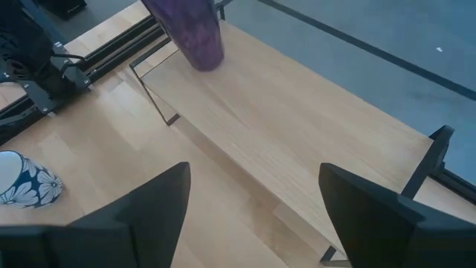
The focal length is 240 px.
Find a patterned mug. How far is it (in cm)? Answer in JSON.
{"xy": [30, 184], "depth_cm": 39.8}
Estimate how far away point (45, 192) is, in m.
0.43
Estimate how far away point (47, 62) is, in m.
0.49
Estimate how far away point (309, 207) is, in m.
0.28
